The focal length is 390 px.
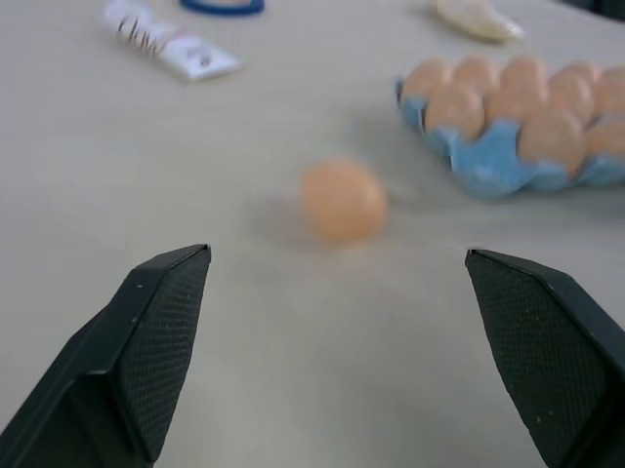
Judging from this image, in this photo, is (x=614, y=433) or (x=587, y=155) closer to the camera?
(x=614, y=433)

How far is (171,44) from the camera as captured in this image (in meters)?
0.365

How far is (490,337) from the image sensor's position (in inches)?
3.55

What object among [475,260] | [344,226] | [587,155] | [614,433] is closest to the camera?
[614,433]

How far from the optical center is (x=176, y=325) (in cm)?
7.8

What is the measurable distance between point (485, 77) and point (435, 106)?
6.9 cm

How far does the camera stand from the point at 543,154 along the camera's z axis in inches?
9.43

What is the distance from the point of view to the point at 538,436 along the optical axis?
7.0 cm

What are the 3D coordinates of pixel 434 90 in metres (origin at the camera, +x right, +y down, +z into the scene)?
(0.094, -0.110, 0.290)

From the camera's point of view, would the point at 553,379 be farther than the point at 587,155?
No

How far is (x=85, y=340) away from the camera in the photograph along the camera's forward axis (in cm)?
6.0

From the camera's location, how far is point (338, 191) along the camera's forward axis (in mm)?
189

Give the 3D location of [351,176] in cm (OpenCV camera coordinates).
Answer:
(2.1, -3.0, 19.7)

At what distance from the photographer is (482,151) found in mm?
253

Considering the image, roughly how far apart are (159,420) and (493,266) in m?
0.078

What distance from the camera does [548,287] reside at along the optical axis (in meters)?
0.070

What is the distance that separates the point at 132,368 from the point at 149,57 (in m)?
0.396

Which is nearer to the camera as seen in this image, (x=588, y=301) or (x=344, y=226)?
(x=588, y=301)

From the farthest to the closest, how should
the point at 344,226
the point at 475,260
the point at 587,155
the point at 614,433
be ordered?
1. the point at 587,155
2. the point at 344,226
3. the point at 475,260
4. the point at 614,433

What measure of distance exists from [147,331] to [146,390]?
0.010 meters

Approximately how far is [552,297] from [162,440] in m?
0.076

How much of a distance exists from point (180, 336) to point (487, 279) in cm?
7.2

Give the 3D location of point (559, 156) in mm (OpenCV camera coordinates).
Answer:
(154, -49, 235)
